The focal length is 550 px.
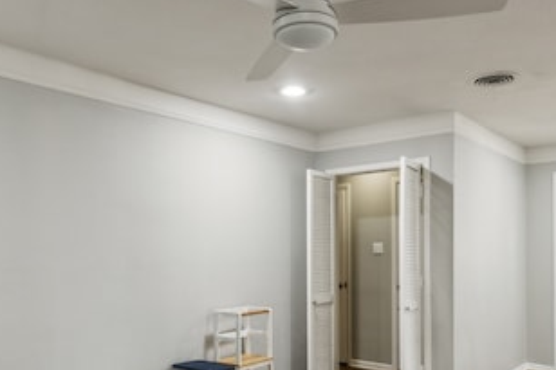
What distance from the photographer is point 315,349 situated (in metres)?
4.83

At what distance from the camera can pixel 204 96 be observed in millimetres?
4136

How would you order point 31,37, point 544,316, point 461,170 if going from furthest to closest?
point 544,316, point 461,170, point 31,37

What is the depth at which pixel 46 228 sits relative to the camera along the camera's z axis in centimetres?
322

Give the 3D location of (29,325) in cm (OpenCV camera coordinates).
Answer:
(-143, 81, 308)

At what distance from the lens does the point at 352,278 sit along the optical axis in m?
6.49

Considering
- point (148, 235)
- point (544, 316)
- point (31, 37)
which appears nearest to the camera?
point (31, 37)

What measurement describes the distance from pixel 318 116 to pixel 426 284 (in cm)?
169

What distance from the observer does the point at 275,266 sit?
4868 mm

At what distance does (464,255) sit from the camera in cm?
466

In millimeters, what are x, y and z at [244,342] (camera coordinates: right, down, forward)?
(-272, 1288, 4357)

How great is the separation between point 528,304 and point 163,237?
432 cm

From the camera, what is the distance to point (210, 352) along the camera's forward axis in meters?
4.18

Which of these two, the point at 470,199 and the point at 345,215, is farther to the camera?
the point at 345,215

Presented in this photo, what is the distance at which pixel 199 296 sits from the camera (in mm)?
4133

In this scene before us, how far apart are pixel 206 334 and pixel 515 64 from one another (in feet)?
9.31

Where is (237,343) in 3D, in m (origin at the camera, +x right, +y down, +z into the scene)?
(-0.30, 1.18, 3.95)

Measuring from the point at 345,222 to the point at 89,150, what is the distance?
373 centimetres

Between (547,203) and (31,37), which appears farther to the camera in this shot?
(547,203)

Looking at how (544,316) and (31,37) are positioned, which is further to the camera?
(544,316)

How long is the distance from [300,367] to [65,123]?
3029mm

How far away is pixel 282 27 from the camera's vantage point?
1956mm

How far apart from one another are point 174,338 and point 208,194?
1.13 m
